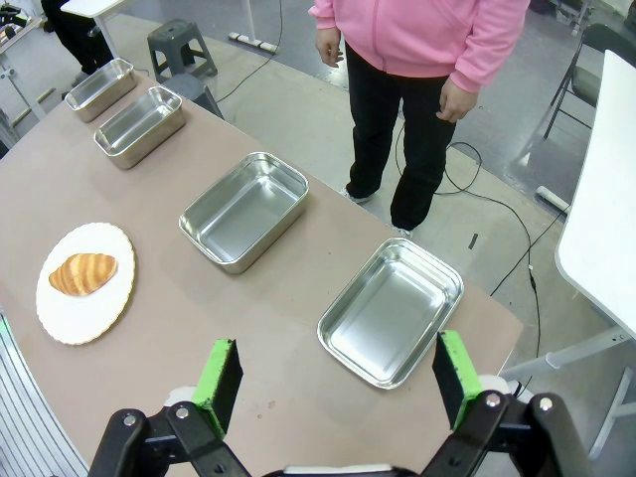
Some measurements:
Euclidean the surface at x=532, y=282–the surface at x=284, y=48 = 2.18m.
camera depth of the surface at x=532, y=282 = 1.42m.
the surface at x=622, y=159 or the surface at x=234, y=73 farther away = The surface at x=234, y=73.
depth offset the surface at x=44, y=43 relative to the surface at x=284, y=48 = 0.60m.
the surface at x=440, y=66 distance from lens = 0.73m.
